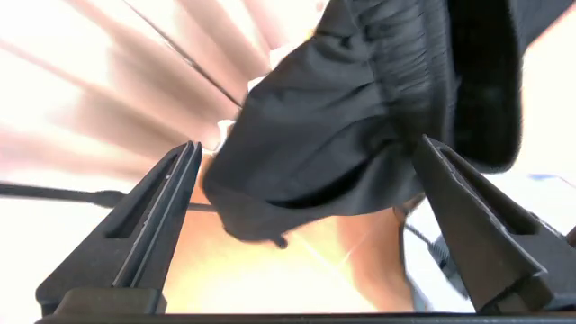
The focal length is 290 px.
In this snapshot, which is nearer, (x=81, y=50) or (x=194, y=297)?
(x=81, y=50)

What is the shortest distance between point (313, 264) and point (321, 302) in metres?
0.156

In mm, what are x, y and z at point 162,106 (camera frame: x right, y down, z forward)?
(-493, -220, 1159)

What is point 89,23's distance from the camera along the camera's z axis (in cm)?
77.8

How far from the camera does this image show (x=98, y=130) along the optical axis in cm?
102.4

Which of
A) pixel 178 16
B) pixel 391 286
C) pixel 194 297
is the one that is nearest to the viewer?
pixel 178 16

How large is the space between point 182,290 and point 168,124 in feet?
2.659

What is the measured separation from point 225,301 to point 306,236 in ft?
1.612

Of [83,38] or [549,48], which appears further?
[549,48]

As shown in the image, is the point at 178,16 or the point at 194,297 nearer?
the point at 178,16

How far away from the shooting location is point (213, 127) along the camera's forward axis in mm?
1483

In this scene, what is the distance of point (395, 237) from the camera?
120.2cm

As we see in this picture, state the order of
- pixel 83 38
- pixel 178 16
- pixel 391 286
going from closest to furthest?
1. pixel 83 38
2. pixel 178 16
3. pixel 391 286

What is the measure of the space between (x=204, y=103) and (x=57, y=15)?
2.149ft

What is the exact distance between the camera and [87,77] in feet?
2.847

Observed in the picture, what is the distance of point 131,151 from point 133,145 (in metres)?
0.033

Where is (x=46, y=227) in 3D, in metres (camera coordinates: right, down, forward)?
(-0.974, 0.262, 1.176)

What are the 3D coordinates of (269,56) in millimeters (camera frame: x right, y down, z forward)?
(-87, -521, 1442)

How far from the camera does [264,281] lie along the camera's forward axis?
1.326 meters

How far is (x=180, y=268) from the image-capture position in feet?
4.762

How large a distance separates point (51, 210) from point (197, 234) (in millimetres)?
607

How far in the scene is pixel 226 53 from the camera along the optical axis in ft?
4.015

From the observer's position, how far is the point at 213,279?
140.1 cm
